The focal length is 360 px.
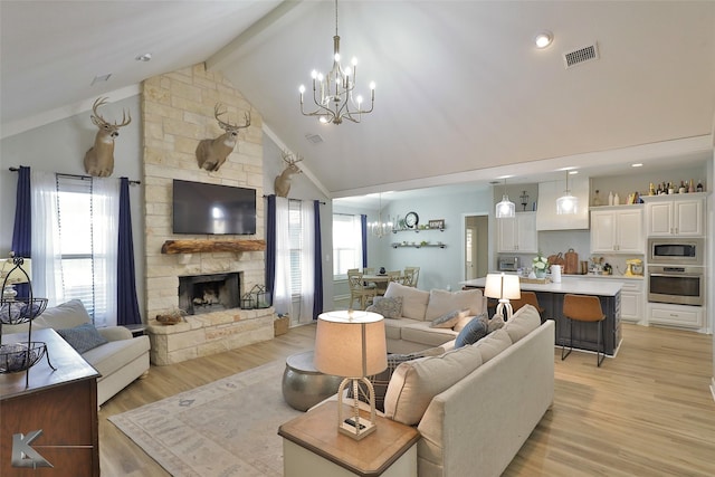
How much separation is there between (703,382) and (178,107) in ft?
24.3

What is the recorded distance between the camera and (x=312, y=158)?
6863mm

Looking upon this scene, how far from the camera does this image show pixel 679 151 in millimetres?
4266

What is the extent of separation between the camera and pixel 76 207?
4344mm

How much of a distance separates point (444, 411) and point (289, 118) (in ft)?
17.9

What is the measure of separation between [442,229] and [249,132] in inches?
224

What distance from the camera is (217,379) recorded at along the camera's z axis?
4.18 m

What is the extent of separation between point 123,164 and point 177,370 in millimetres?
2792

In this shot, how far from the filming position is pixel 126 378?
3816 millimetres

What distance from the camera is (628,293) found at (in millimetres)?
6578

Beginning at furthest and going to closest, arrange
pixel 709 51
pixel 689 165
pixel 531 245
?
pixel 531 245 > pixel 689 165 > pixel 709 51

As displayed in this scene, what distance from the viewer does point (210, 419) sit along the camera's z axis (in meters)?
3.19

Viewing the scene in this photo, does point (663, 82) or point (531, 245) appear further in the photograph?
point (531, 245)

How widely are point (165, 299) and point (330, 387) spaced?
10.1 ft

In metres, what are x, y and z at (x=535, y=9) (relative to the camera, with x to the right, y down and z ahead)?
(1.67, -2.14, 3.33)

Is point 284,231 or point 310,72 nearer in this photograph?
point 310,72

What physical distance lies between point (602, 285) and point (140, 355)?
622 centimetres

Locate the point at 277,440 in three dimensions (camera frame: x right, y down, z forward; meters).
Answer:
(-0.64, 1.62, 2.85)

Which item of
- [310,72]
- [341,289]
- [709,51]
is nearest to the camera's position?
[709,51]

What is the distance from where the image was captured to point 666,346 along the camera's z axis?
514 cm

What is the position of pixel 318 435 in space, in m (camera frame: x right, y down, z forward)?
(-0.19, 0.96, 1.73)

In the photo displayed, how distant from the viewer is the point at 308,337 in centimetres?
601

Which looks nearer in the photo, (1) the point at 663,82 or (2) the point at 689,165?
(1) the point at 663,82
